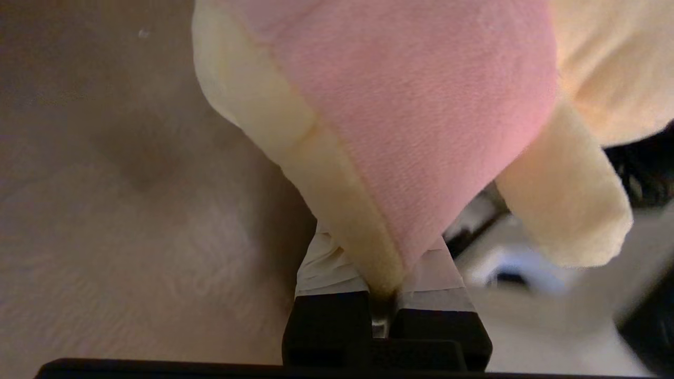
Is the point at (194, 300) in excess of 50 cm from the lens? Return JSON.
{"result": true}
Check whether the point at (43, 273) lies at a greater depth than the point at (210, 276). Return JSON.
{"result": false}
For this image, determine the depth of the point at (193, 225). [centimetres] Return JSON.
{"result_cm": 60.6}
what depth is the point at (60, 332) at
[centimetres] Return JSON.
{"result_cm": 53.2}
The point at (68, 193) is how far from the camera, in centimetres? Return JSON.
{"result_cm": 49.3}
